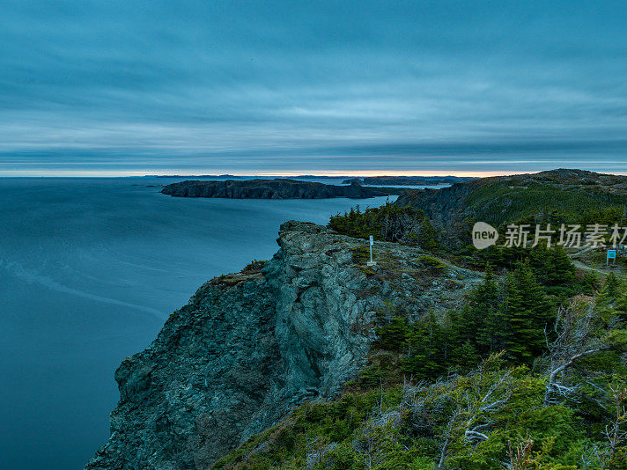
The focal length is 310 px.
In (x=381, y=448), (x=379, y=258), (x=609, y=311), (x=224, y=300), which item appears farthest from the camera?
(x=224, y=300)

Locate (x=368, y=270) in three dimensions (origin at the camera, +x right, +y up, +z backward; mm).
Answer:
(4354, -2885, -24878)

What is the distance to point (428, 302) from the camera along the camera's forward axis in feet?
73.4

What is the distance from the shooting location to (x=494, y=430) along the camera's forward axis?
6.95 metres

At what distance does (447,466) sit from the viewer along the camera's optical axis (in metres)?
6.58

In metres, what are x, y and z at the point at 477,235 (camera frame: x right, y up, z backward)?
(19.68, -0.13, -37.56)

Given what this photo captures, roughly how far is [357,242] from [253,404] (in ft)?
64.1

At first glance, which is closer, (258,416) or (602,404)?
(602,404)

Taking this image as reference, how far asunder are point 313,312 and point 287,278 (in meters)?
6.76

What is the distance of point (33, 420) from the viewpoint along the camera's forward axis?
140 feet

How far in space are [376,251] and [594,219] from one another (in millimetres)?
44248

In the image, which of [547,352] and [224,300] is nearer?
[547,352]

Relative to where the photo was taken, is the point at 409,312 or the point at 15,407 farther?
the point at 15,407

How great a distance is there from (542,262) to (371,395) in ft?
74.3

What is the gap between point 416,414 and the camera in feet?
28.8

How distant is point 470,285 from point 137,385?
33780 mm

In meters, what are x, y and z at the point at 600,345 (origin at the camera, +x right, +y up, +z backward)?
(7.87, -3.05, -8.57)

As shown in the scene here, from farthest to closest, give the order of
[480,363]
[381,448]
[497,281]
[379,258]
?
[379,258] → [497,281] → [480,363] → [381,448]

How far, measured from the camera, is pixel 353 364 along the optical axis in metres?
18.3

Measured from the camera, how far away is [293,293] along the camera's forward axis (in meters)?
30.1

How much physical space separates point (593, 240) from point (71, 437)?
2866 inches

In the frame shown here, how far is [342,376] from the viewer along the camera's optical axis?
58.7 feet

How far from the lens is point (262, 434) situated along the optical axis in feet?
55.5
